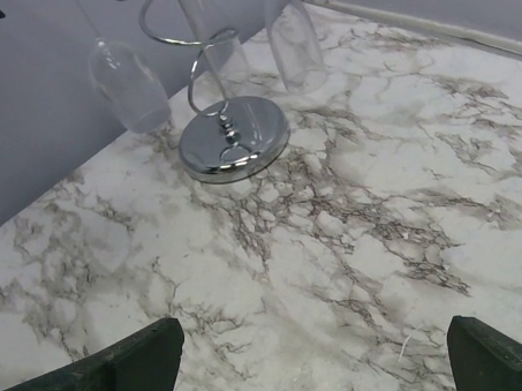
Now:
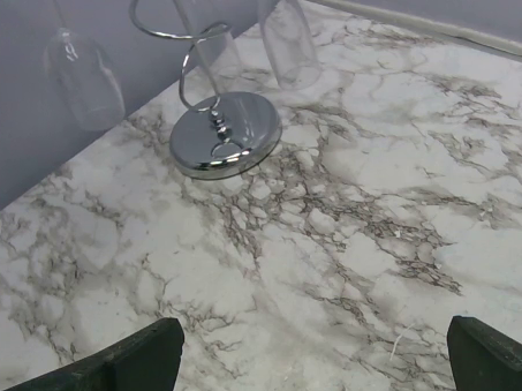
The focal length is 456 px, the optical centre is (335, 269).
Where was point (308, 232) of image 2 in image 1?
[316, 234]
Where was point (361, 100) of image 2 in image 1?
[368, 103]
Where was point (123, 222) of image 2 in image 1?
[134, 225]
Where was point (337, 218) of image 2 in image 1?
[344, 220]
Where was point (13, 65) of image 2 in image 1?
[26, 73]
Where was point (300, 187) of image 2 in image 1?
[308, 190]
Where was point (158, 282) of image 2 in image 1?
[168, 285]
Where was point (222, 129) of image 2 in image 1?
[231, 133]
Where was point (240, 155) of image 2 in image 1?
[248, 158]
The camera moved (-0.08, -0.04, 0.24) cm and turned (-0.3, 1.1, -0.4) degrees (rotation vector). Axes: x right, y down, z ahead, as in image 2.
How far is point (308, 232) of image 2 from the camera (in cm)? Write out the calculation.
Match in image 1: (316, 234)
Lens distortion: small
With the camera's turn undone = (316, 234) rotated by (0.3, -1.1, 0.4) degrees = (307, 231)
Parallax in x = 307 − 308 = -1 px, too small to triangulate
Depth ≈ 47.8 cm
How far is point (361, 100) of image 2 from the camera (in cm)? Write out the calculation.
Match in image 1: (368, 103)
Lens distortion: small
With the camera's turn undone = (368, 103) rotated by (0.3, -1.1, 0.4) degrees = (360, 101)
Parallax in x = 360 − 361 = -1 px, too small to triangulate
Depth ≈ 58.2 cm
